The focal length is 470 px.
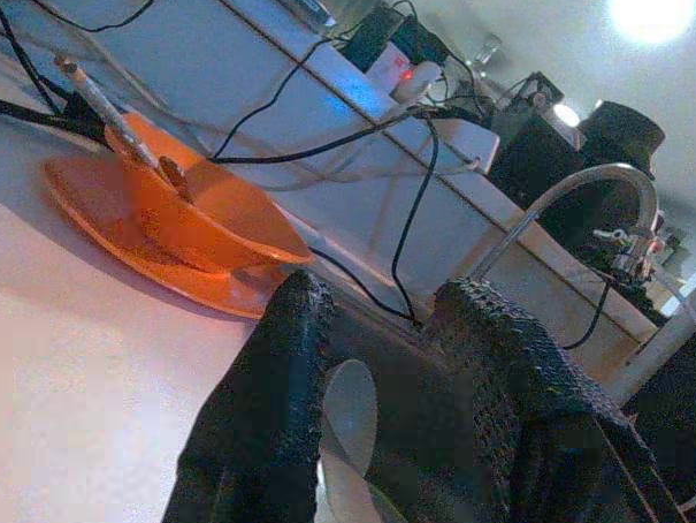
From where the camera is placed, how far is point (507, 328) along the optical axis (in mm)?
78

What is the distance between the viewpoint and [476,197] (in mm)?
623

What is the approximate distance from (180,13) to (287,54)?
0.12 metres

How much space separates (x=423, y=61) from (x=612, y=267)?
0.35 m

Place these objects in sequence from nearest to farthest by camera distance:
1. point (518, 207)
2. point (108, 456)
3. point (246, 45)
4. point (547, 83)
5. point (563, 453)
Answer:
point (563, 453), point (108, 456), point (246, 45), point (518, 207), point (547, 83)

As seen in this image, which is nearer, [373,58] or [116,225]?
[116,225]

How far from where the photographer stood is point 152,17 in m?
0.51

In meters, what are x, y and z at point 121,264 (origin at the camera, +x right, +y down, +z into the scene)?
(-0.147, 0.002, 0.298)

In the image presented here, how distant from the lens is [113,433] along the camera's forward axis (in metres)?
0.19

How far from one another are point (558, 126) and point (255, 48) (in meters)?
0.46

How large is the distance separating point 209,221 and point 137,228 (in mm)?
68

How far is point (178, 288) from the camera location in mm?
308

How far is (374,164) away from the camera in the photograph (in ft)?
2.02

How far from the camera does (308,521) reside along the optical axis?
0.216ft

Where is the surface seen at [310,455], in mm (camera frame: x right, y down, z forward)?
(-5, 27, 64)

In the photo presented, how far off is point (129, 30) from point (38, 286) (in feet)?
1.30

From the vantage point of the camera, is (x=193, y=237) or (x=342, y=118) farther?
(x=342, y=118)

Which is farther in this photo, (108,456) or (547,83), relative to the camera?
(547,83)

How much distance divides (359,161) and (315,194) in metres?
0.07

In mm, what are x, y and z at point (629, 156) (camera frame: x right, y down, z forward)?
(431, -161, 708)

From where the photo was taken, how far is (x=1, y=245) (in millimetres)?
240

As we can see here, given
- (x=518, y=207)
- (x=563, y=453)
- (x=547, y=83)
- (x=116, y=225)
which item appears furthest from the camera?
(x=547, y=83)

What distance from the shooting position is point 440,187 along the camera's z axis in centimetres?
62.8
